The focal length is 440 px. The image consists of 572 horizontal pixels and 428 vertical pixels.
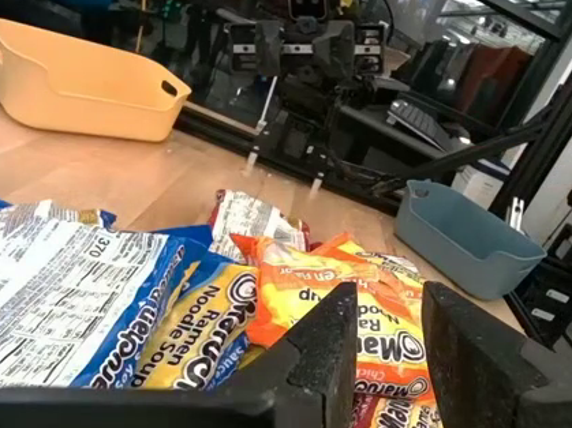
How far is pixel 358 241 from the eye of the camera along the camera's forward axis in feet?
1.911

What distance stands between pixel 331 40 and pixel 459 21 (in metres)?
3.280

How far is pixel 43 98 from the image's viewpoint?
1.666 feet

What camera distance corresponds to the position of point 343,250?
1.336ft

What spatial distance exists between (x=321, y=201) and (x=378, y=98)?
860 mm

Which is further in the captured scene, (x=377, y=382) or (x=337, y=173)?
(x=337, y=173)

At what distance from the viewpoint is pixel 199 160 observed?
629mm

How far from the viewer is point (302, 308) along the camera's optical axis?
25.9 centimetres

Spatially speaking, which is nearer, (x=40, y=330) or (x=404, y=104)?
(x=40, y=330)

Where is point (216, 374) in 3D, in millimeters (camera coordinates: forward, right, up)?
(226, -34, -80)

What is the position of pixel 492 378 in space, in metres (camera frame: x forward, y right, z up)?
(0.061, 0.030, -0.024)

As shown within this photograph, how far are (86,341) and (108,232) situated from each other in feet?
0.245

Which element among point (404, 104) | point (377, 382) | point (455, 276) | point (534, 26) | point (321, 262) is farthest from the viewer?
point (534, 26)

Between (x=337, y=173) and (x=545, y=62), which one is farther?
(x=545, y=62)

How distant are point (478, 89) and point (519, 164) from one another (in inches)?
123.01

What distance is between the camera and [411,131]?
1.103 m

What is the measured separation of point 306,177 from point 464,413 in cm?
63.4

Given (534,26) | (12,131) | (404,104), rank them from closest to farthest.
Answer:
(12,131)
(404,104)
(534,26)

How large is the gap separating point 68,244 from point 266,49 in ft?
1.093

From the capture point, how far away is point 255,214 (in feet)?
1.444

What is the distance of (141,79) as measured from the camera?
2.227 ft

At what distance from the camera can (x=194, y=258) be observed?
10.21 inches

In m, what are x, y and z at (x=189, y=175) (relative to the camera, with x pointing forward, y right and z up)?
(0.573, -0.118, 0.048)
